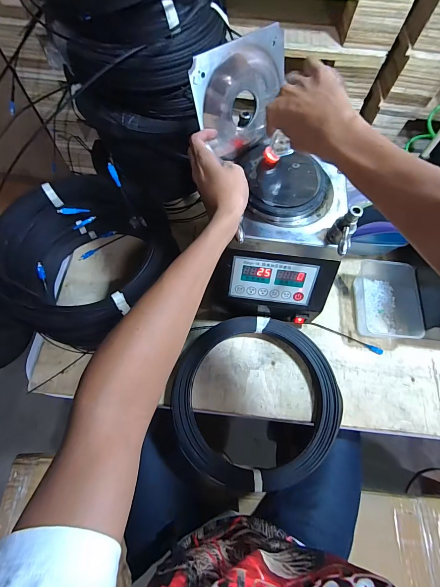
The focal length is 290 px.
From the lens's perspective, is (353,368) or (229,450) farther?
(229,450)

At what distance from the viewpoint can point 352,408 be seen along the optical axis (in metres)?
0.590

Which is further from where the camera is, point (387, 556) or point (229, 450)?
point (229, 450)

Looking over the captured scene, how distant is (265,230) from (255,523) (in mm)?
489

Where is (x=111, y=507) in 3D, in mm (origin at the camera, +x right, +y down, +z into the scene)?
(-76, 151, 204)

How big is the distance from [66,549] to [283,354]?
1.674 feet

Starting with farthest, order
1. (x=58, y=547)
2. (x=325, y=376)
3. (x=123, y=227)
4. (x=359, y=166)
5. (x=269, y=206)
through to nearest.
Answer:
(x=123, y=227) → (x=325, y=376) → (x=269, y=206) → (x=359, y=166) → (x=58, y=547)

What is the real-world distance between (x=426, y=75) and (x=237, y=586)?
109.1cm

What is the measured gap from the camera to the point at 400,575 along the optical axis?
1.961 ft

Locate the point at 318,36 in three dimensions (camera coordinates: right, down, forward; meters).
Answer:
(0.247, -0.646, 0.728)

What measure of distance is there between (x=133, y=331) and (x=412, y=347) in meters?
0.647

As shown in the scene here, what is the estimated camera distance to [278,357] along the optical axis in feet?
2.064

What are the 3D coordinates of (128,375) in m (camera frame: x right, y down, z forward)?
(-0.080, 0.071, 0.252)

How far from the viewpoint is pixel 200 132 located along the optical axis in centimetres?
42.2

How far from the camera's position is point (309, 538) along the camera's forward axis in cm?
53.4

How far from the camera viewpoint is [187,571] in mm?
301

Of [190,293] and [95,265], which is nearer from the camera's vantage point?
[190,293]

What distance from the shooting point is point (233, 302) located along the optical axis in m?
0.637

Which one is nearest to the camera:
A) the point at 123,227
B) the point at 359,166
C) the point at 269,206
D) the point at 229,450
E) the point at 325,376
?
the point at 359,166

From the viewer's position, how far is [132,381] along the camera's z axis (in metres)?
0.253

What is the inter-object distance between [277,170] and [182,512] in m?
0.649

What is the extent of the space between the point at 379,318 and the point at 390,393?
167 mm

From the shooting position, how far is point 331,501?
572 mm
